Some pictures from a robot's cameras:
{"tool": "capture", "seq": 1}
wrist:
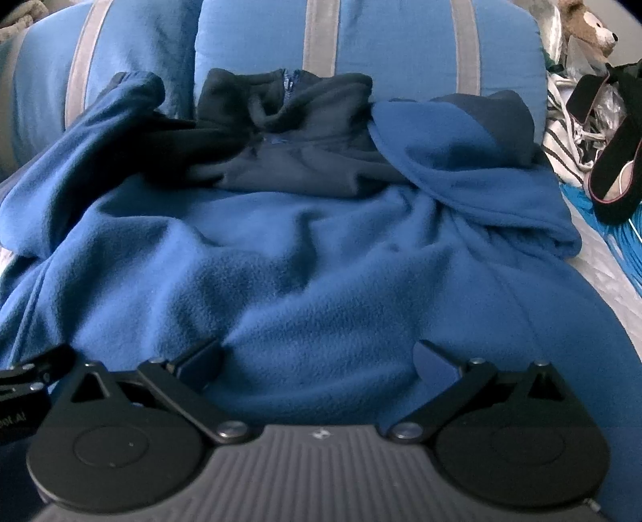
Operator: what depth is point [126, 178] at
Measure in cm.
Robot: 23.8
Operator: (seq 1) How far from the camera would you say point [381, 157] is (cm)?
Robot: 27.2
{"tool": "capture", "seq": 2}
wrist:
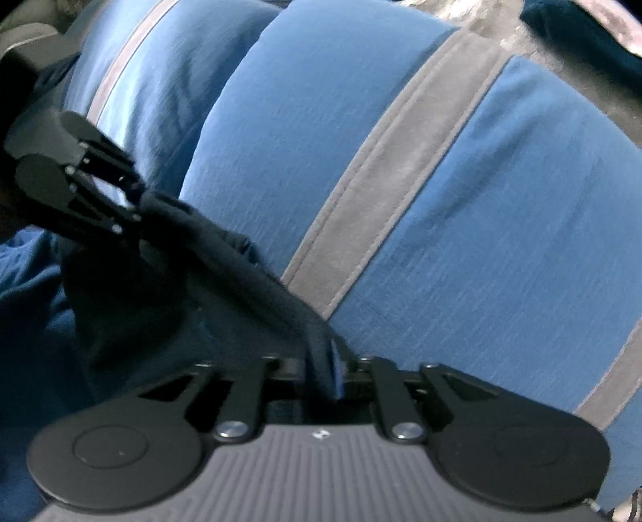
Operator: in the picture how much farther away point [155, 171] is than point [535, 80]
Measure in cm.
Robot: 13.1
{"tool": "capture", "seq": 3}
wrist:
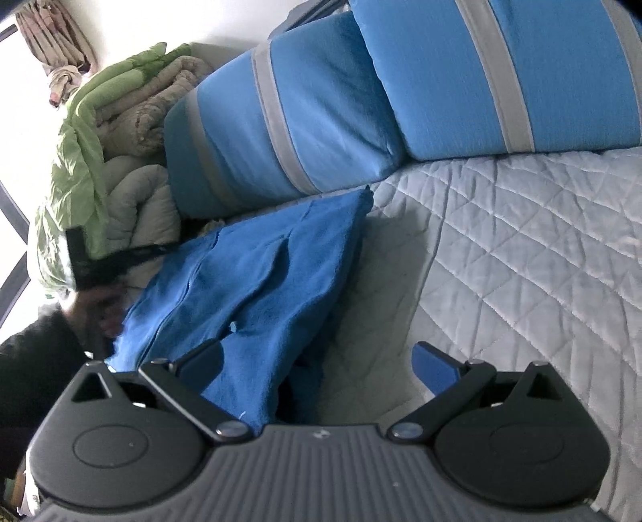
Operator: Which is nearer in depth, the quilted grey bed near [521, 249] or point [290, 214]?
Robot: quilted grey bed near [521, 249]
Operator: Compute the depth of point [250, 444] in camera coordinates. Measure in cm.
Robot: 5.1
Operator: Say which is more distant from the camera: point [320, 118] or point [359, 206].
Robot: point [320, 118]
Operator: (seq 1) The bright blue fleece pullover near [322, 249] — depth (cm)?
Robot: 20.7
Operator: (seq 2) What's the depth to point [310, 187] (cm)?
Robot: 18.8
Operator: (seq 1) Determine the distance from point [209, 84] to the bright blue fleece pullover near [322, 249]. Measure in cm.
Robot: 25.4
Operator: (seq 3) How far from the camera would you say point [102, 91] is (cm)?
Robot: 52.5
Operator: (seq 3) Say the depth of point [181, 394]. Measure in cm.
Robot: 6.9
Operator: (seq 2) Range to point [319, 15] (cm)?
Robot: 18.0
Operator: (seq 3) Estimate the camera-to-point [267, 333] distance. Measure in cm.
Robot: 26.0
